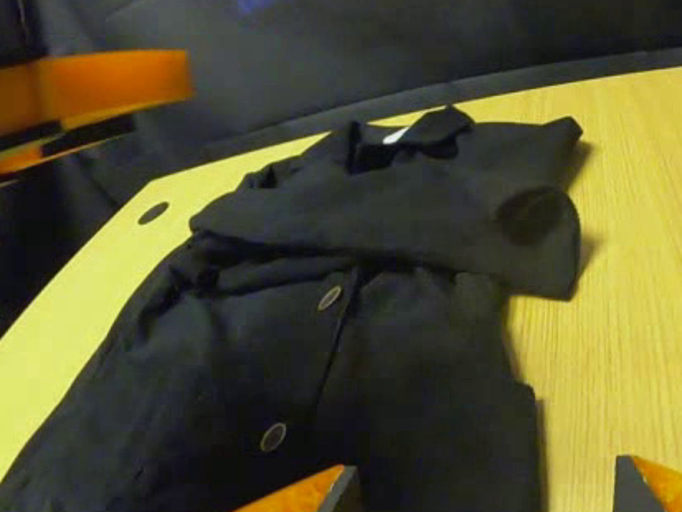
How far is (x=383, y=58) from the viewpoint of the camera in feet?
2.65

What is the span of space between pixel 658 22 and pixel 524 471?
2.449ft

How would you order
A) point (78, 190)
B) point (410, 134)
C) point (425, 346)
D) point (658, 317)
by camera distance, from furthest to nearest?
point (78, 190), point (410, 134), point (425, 346), point (658, 317)

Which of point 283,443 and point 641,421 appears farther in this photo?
point 283,443

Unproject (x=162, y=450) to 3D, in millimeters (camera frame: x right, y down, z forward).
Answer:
(-121, 136, 317)

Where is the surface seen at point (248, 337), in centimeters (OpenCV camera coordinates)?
(-6.5, 6.2, 37.2)

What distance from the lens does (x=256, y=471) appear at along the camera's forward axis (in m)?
0.27

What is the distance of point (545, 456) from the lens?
213 mm

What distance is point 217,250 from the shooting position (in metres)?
0.45

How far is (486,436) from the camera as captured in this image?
0.23 meters

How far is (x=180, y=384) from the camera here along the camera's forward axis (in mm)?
364

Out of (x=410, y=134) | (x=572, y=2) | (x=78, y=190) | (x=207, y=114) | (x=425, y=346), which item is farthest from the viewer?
(x=78, y=190)

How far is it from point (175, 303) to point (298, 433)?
22.4 cm

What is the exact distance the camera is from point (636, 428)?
7.93 inches

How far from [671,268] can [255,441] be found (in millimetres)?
264

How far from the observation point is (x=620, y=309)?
0.26 metres

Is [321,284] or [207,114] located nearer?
[321,284]

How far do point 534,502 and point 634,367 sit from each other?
0.304 feet

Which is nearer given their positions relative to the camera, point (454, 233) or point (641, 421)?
point (641, 421)

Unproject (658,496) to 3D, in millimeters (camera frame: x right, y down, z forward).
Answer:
(72, 65, 100)

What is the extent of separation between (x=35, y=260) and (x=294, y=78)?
0.75 metres

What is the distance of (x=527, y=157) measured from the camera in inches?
16.31

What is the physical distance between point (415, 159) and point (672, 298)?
29.5 centimetres
